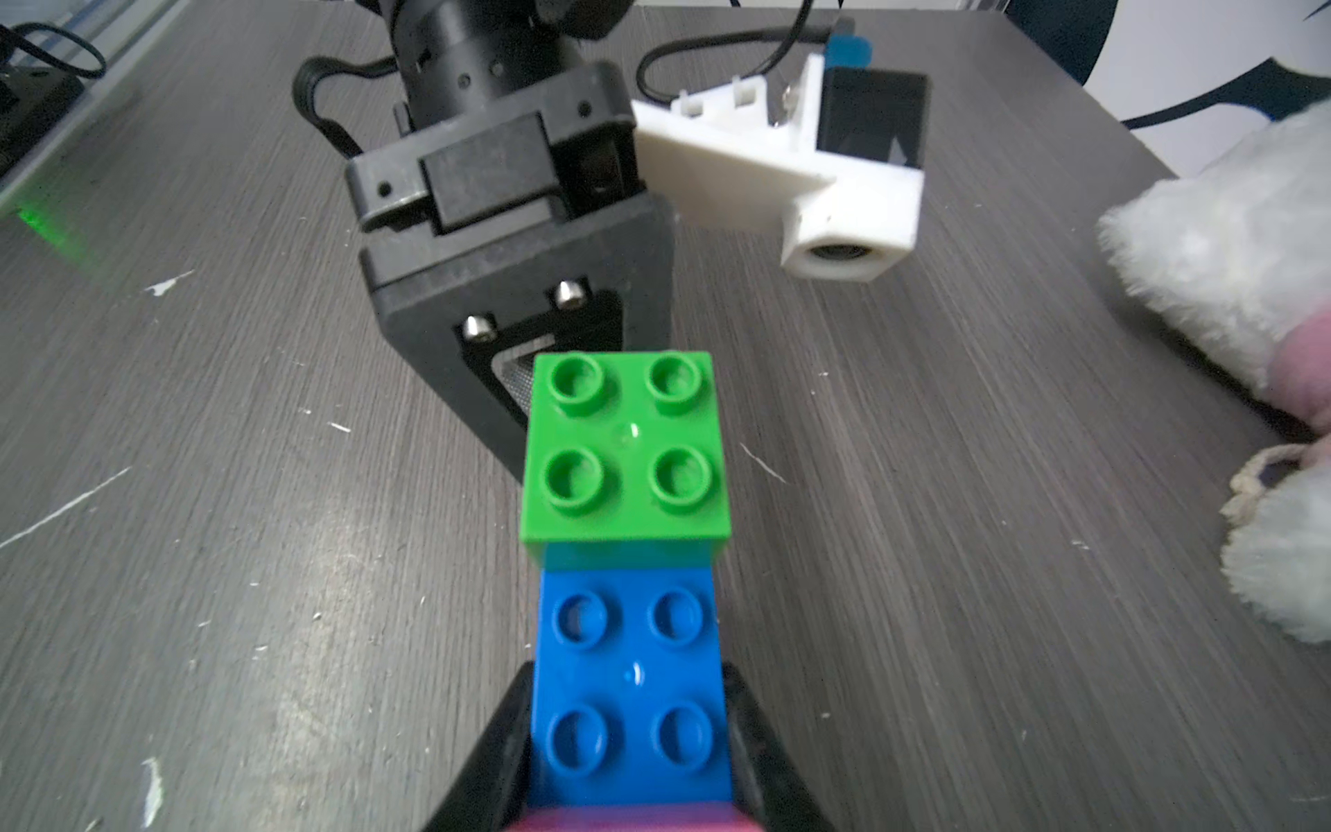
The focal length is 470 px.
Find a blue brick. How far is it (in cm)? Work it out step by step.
Position in the image: (631, 697)
Opposite edges: (534, 689), (721, 684)
Apparent size = sqrt((721 - 534)**2 + (689 - 684)**2) = 187 px
Real size ~ 3.1 cm
Depth = focal length * real size / apparent size = 470 * 3.1 / 187 = 7.8 cm
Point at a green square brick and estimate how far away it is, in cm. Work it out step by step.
Position in the image: (626, 463)
Opposite edges: (526, 461), (723, 460)
Apparent size = sqrt((723 - 526)**2 + (461 - 460)**2) = 197 px
Real size ~ 3.3 cm
Depth = focal length * real size / apparent size = 470 * 3.3 / 197 = 7.9 cm
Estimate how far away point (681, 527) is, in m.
0.07
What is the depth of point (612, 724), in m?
0.07
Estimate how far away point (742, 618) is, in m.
0.16
